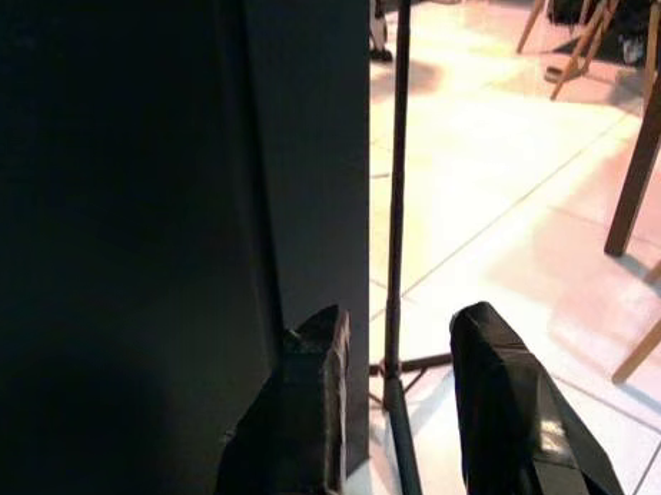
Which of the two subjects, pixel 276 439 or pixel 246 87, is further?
pixel 246 87

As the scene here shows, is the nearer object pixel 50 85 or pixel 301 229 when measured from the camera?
pixel 50 85

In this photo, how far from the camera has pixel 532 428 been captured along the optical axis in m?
0.070

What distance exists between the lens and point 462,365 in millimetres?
90

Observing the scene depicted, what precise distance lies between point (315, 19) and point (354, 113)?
0.376ft

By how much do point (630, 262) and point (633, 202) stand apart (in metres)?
0.137

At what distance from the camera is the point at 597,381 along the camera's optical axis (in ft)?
3.254

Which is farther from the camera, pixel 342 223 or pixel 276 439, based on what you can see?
pixel 342 223

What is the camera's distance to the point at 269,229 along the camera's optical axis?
545mm

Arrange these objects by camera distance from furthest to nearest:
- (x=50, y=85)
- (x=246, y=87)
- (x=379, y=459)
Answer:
1. (x=379, y=459)
2. (x=246, y=87)
3. (x=50, y=85)

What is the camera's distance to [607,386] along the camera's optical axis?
98.3 centimetres

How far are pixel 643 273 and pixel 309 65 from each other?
101.0 cm

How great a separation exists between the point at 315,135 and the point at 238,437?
488mm

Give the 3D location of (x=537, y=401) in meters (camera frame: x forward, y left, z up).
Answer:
(0.075, -0.027, -0.020)

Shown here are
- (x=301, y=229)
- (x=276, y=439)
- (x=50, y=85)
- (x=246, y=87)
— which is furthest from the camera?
(x=301, y=229)

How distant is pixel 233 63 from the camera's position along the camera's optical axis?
442 mm

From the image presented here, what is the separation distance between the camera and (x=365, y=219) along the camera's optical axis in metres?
0.675

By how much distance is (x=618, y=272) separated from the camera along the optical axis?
1227mm

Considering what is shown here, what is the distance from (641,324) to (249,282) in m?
0.878

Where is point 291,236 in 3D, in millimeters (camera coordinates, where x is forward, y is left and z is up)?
(574, 39, 10)

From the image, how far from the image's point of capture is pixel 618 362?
1.027 meters

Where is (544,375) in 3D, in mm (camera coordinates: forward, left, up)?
(84, -31, -19)
